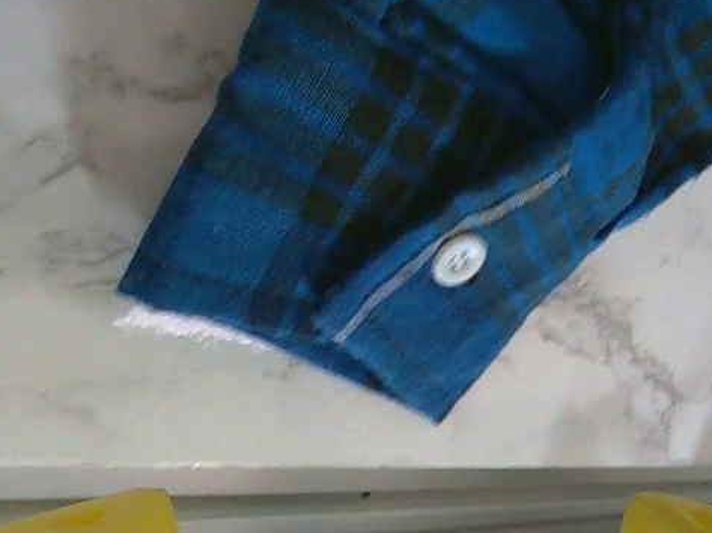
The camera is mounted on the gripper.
<question>Along the viewing direction, how far away is the plaid cloth at <396, 115>? Round it. Say it as you would aloud.</question>
<answer>Ten centimetres</answer>
<question>check: width of the small white button at <459, 258> < 3 centimetres? (yes/no)</question>
<answer>Yes</answer>
